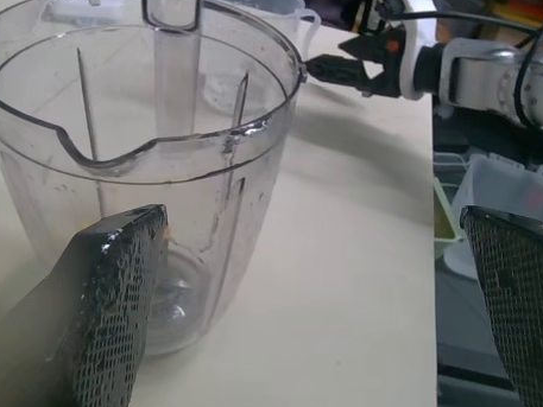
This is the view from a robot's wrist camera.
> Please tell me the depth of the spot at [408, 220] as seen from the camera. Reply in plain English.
In this image, the depth of the spot at [408, 220] is roughly 40.5 centimetres.
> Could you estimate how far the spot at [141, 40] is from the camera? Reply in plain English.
The image puts the spot at [141, 40] at a depth of 22.9 centimetres.
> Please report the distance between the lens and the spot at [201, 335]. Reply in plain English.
The camera sees the spot at [201, 335] at a depth of 28.2 centimetres.
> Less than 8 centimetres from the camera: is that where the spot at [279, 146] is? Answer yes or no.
No
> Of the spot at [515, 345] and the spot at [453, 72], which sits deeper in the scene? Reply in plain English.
Seen from the camera, of the spot at [515, 345] and the spot at [453, 72] the further one is the spot at [453, 72].
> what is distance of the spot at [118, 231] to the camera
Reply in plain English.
The distance from the camera to the spot at [118, 231] is 7.4 centimetres.
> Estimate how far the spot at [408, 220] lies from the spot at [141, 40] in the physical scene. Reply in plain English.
Taking depth into account, the spot at [141, 40] and the spot at [408, 220] are 27.1 centimetres apart.
